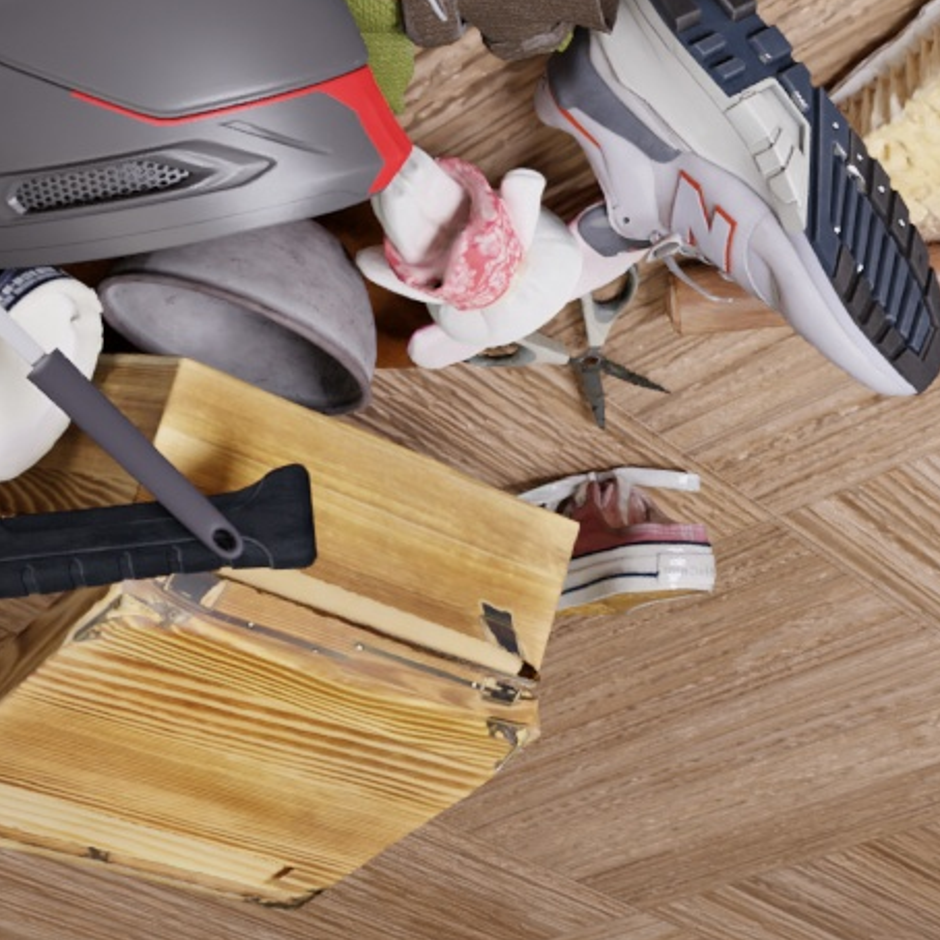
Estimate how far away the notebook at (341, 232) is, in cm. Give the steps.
Opposite edges: (71, 267), (411, 364)
Actual span ~ 19.1 cm
Apparent span = sqrt((411 - 71)**2 + (364 - 267)**2) = 354 px
Focal length ~ 1900 px
Distance = focal length * actual span / apparent span = 1900 * 19.1 / 354 = 102.5 cm
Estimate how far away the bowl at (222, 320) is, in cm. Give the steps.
Opposite edges: (100, 280), (374, 376)
Actual span ~ 14.5 cm
Apparent span = sqrt((374 - 100)**2 + (376 - 280)**2) = 290 px
Distance = focal length * actual span / apparent span = 1900 * 14.5 / 290 = 95.0 cm
